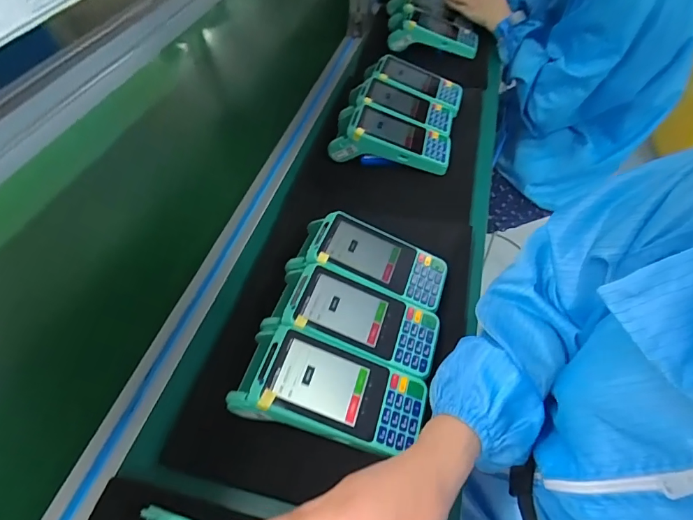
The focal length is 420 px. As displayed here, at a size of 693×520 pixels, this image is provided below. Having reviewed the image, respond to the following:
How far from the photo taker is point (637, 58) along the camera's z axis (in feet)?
2.10

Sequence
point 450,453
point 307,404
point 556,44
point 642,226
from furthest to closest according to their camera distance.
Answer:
point 556,44, point 307,404, point 450,453, point 642,226

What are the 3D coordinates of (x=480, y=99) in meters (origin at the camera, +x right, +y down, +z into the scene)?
(0.220, -0.263, 0.686)

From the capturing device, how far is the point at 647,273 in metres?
0.20

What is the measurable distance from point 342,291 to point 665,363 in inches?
10.70

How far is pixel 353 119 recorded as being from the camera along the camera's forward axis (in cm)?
59.9

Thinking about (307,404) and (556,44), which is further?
(556,44)

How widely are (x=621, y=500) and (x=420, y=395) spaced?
0.17m

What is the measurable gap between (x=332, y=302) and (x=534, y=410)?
19.6cm

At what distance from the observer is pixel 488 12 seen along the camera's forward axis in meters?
0.70

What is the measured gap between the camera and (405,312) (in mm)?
421

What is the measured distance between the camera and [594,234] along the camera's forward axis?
1.101 ft

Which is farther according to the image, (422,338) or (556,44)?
(556,44)

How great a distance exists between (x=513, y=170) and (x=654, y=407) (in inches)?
28.22

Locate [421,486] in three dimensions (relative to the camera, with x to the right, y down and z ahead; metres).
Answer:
(0.054, 0.162, 0.299)

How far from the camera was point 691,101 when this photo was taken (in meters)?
1.11

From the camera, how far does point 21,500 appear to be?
71.0cm

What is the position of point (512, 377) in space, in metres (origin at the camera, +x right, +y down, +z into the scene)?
(0.131, 0.093, 0.331)

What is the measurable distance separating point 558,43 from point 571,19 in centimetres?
3.3

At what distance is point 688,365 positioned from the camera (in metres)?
0.19

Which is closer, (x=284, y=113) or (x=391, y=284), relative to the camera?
(x=391, y=284)

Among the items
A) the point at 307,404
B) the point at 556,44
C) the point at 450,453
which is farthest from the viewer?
the point at 556,44

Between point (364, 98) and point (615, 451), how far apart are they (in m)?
0.51
